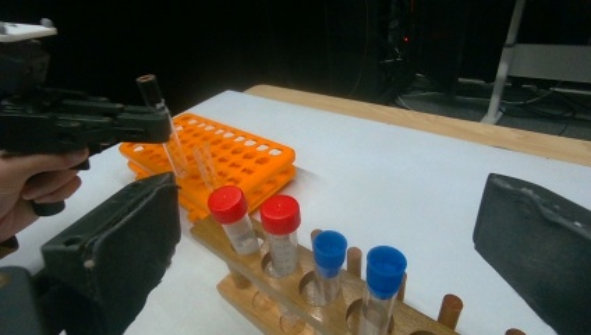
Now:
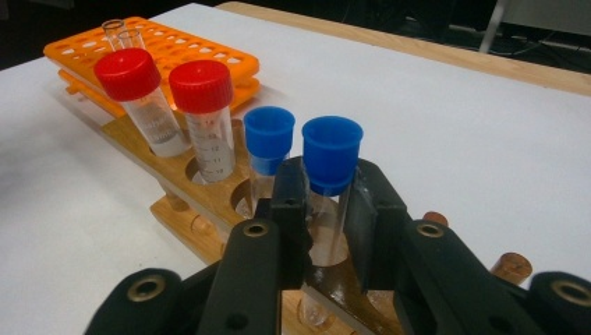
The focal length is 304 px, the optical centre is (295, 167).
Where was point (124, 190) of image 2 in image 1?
[191, 269]
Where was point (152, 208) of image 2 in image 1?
[219, 287]
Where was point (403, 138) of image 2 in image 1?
[423, 213]
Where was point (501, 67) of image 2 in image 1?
[506, 137]
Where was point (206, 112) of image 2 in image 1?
[285, 233]
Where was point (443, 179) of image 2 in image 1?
[463, 251]
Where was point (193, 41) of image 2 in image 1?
[238, 134]
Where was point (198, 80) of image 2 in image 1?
[281, 214]
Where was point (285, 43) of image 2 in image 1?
[311, 126]
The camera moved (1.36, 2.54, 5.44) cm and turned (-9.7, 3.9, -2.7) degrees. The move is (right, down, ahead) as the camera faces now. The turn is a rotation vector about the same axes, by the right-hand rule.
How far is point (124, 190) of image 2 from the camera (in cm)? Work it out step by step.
Same point in image 1: (191, 269)
Lens distortion: small
Without the rotation = (191, 269) rotated by (9.7, -3.9, 2.7) degrees = (169, 211)
Shift in x = 169 - 124 = 45 px
Pixels from centre = 169 - 295 = -126 px
Depth = (focal length * move right - pixels from centre * move ahead) / shift = (304 * 1.36 - (-126) * 5.44) / 45 = (413.44 - (-685.44)) / 45 = 1098.88 / 45 = 24.4 cm
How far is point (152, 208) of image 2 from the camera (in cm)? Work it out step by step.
Same point in image 1: (219, 287)
Lens distortion: small
Without the rotation = (219, 287) rotated by (9.7, -3.9, 2.7) degrees = (197, 228)
Shift in x = 197 - 152 = 45 px
Pixels from centre = 197 - 295 = -98 px
Depth = (focal length * move right - pixels from centre * move ahead) / shift = (304 * 1.36 - (-98) * 5.44) / 45 = (413.44 - (-533.12)) / 45 = 946.56 / 45 = 21.0 cm
